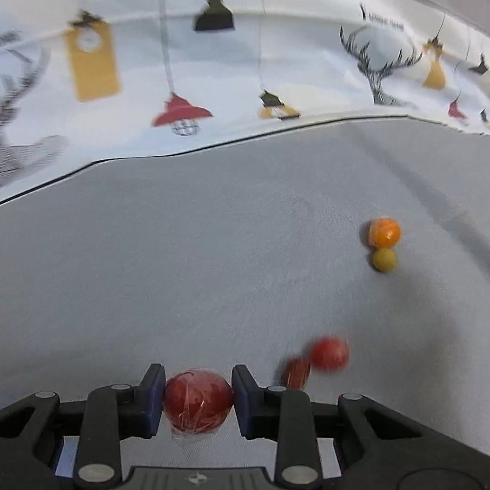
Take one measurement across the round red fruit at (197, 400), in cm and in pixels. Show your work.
Real size ~ 2.5 cm
Edges: (194, 369), (202, 434)
Apparent size = sqrt((202 - 194)**2 + (434 - 369)**2) = 65 px
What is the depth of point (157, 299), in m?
0.300
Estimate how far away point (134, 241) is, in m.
0.326
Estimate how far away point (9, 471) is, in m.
0.055
